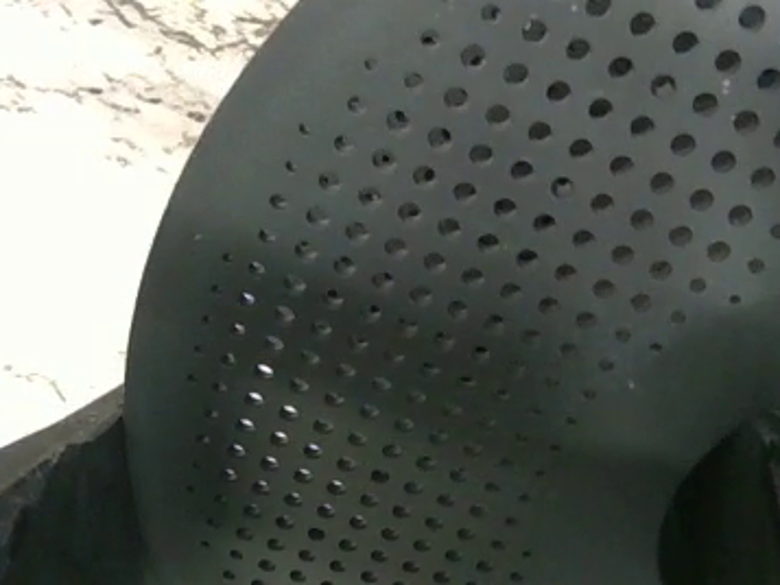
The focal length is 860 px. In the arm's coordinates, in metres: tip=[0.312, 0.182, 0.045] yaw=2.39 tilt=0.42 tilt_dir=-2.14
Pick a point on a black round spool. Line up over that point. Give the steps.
Black round spool: at (728, 101)
Where the gripper would land: (429, 371)
Offset right in the picture ≈ 0.037 m
Offset up in the picture ≈ 0.059 m
Picture right, in the arm's axes = (cos(yaw), sin(yaw)) = (cos(2.39), sin(2.39)) = (-0.731, 0.683)
Picture up, in the arm's axes = (-sin(yaw), cos(yaw)) = (-0.683, -0.731)
Move = offset right × picture right + offset up × picture up = 0.037 × (-0.731, 0.683) + 0.059 × (-0.683, -0.731) = (-0.067, -0.018) m
New position = tip + move = (0.312, 0.182) + (-0.067, -0.018) = (0.245, 0.164) m
Distance to move = √((-0.067)² + (-0.018)²) = 0.069 m
Lined up before the move (within 0.02 m)? 0.069 ≥ 0.02, so no
